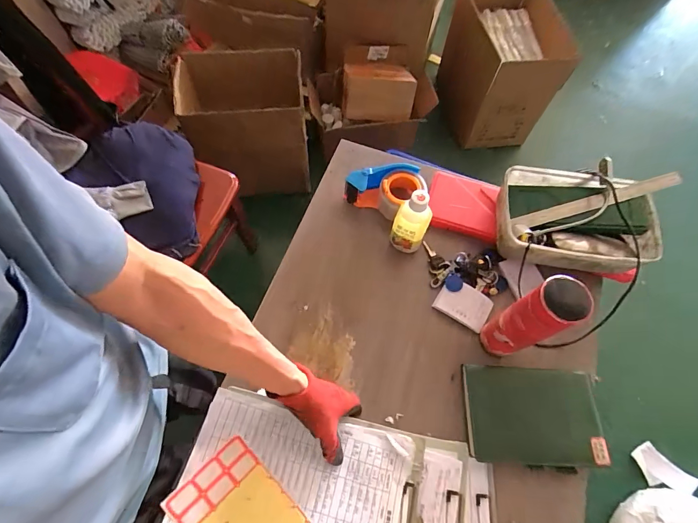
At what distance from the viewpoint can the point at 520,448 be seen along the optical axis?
1.815 ft

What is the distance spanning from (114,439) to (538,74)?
136.2 cm

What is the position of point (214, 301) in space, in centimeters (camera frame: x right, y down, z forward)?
(-14.1, 4.3, 38.7)

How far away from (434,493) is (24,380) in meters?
0.53

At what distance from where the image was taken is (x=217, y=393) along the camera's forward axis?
516mm

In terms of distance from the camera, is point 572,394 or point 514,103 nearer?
point 572,394

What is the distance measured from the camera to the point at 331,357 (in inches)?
25.07

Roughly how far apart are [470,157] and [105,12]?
1726 millimetres

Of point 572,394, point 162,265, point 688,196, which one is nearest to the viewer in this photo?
point 162,265

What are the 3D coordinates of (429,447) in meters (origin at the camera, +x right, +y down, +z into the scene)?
(0.125, 0.288, 0.569)

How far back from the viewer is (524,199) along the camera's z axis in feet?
2.29

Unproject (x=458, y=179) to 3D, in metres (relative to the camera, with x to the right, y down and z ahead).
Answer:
(0.222, -0.166, 0.742)

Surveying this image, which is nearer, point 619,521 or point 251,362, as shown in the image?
point 251,362

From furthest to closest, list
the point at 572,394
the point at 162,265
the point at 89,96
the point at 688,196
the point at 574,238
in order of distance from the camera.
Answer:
the point at 688,196
the point at 89,96
the point at 574,238
the point at 572,394
the point at 162,265

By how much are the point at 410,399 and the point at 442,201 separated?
0.37 meters

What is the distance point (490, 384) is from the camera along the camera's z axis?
60.4cm

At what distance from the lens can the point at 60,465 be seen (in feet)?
0.80

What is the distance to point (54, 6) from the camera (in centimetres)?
157.5

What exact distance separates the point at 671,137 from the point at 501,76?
0.65 meters

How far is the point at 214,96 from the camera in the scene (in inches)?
56.04

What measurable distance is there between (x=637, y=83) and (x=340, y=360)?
5.859 feet

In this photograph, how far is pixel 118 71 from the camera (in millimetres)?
1697
